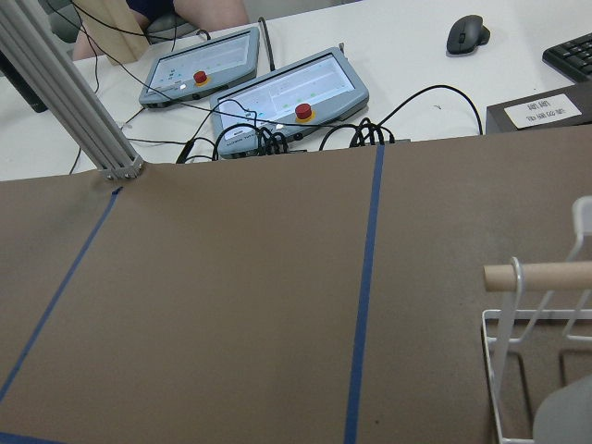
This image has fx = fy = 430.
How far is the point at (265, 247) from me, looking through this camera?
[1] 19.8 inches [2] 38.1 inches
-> [1]
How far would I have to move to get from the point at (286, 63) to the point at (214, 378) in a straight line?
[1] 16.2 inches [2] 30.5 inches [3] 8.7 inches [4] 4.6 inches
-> [2]
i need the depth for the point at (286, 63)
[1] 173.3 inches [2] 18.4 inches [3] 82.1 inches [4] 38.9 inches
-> [4]
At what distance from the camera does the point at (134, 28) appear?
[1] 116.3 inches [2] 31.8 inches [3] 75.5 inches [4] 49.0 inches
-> [4]
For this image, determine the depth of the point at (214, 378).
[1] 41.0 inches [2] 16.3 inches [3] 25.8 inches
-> [2]
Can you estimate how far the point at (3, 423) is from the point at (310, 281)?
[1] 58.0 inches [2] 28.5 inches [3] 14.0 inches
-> [3]
